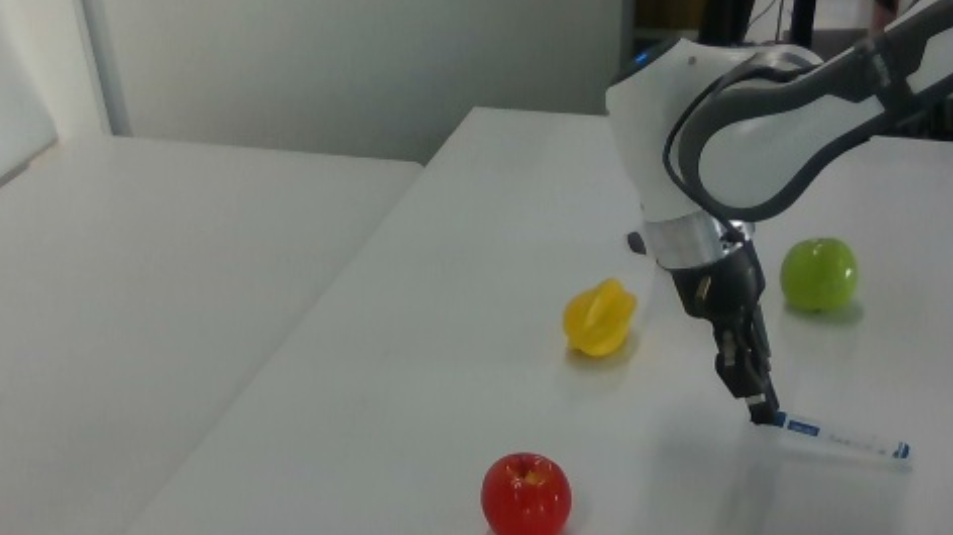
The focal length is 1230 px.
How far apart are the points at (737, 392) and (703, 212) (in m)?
0.174
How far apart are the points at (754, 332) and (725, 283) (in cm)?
6.1
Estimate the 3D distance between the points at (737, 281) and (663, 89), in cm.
18.2
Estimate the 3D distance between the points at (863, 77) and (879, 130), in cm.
4.0
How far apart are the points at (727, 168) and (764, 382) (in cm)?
27.5
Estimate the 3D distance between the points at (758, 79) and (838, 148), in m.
0.090
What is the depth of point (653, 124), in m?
1.009
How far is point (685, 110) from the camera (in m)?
1.004
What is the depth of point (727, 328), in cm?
108.9
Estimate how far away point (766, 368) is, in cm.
115.0
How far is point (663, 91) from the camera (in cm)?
99.8
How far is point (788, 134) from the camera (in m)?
0.891
